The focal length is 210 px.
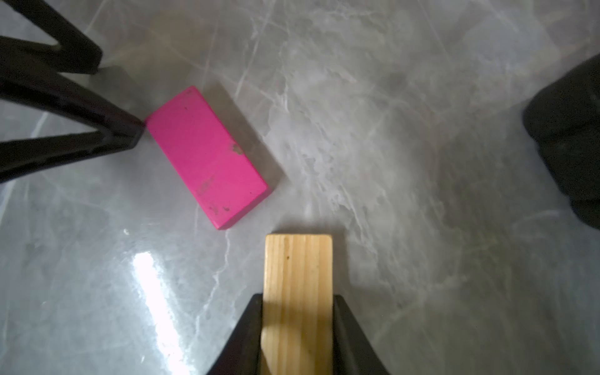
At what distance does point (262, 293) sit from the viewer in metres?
0.093

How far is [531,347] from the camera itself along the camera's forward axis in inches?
3.89

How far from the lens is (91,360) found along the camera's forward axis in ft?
0.308

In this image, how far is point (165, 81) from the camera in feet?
0.382

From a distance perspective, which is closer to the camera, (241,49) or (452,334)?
(452,334)

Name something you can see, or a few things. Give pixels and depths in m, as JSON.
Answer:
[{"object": "magenta block", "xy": [208, 155], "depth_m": 0.095}, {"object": "plain wood block", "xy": [297, 263], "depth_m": 0.088}]

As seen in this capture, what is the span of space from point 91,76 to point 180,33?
0.175ft

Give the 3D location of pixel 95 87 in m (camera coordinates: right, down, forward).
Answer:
(-0.111, -0.051, 0.115)

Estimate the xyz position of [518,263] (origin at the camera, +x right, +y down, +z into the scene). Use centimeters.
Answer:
(11.0, 3.6, 10.5)

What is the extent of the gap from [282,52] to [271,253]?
0.103 meters

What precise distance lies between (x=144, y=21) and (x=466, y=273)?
0.216 m

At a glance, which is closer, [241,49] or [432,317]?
[432,317]

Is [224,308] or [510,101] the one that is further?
[510,101]

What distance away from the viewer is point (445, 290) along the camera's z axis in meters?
0.102

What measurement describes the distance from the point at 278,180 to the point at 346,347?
7.1 cm

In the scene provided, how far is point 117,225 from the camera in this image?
0.103 m

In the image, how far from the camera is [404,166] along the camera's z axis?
0.366 ft

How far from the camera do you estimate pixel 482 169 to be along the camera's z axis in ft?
0.368
